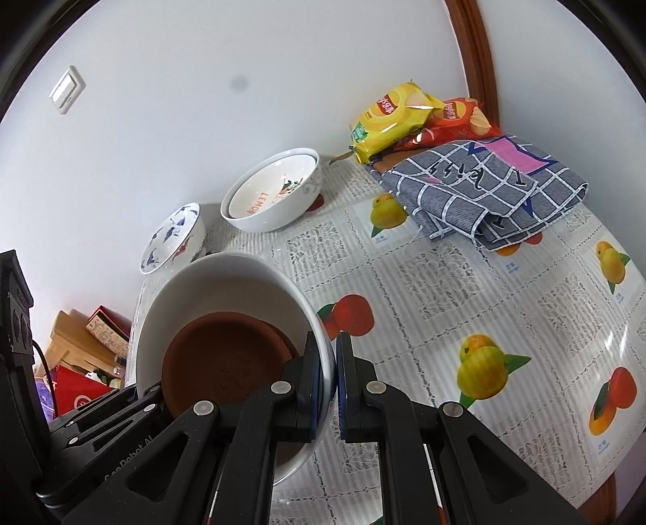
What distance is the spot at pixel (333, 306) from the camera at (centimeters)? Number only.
29.0
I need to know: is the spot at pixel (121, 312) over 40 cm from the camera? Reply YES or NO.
YES
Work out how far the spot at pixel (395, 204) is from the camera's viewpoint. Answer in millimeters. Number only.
341
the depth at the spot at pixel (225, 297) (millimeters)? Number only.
141
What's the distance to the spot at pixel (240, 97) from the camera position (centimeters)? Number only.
35.9
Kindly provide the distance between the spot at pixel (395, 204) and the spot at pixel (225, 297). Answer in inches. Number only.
11.1
